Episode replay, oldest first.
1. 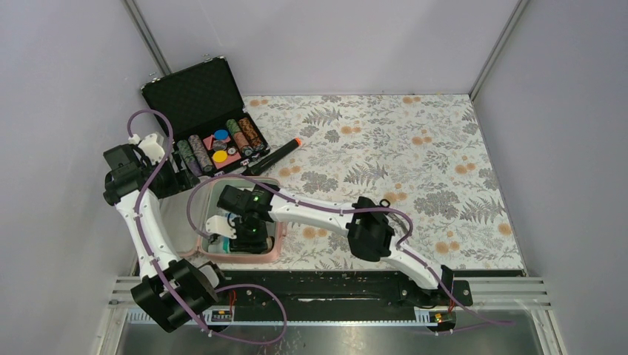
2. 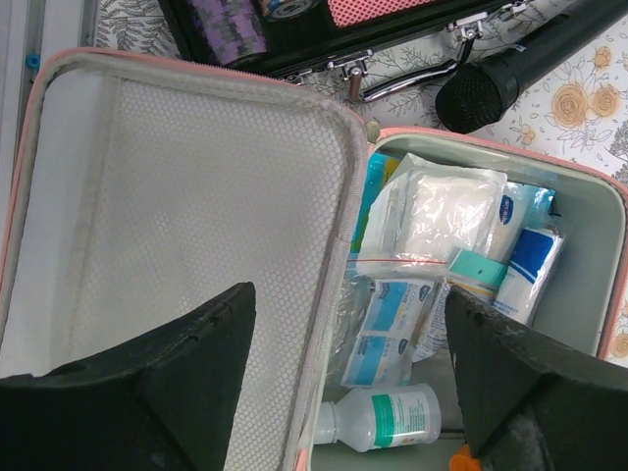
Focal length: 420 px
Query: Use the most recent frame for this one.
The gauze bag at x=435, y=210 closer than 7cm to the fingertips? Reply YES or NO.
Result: NO
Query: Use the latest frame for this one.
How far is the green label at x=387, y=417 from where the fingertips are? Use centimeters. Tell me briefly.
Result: I'd put it at 19.6cm.
